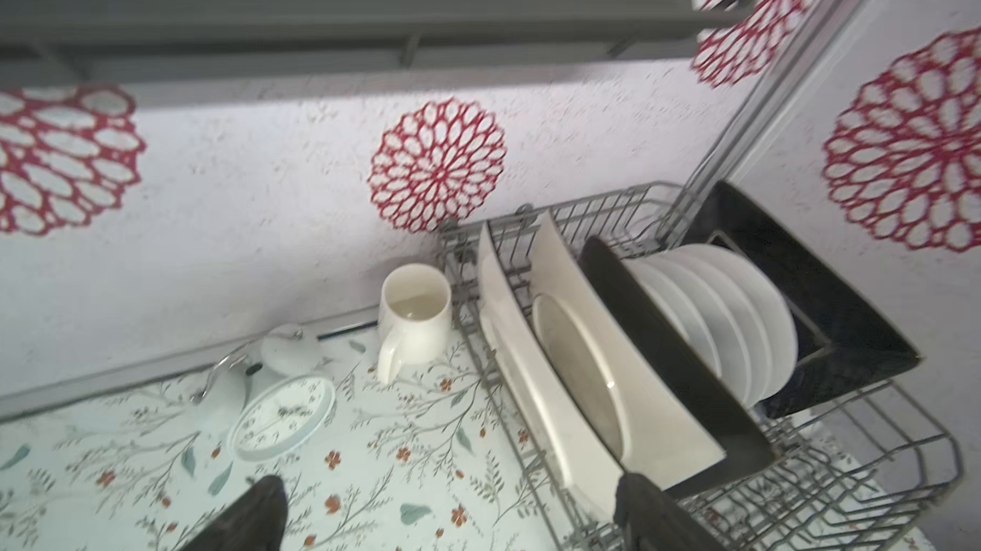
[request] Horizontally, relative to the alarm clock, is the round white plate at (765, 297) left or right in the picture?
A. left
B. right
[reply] B.
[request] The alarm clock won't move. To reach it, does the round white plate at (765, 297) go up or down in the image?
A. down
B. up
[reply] A.
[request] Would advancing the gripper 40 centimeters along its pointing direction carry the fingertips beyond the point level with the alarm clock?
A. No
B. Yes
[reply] B.
